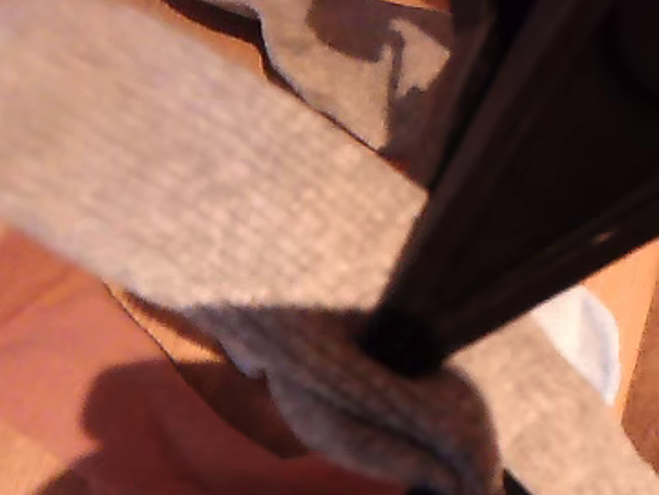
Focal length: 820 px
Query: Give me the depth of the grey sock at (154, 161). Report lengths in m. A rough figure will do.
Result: Estimated at 0.13 m.
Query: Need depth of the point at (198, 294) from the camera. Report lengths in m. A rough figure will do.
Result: The camera is 0.13 m from the point at (198, 294).
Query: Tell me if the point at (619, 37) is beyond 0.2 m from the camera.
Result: no
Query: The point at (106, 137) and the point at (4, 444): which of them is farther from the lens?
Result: the point at (4, 444)
